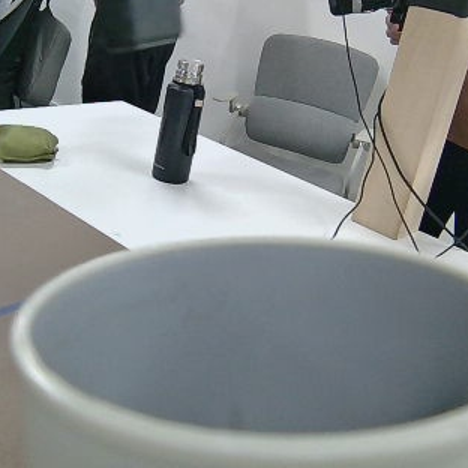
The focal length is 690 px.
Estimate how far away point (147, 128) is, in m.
1.583
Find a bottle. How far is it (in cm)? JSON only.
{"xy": [183, 95], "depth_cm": 122.3}
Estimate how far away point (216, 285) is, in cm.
15.3
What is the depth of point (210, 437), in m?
0.086
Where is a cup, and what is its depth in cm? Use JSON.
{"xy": [224, 377], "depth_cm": 15.3}
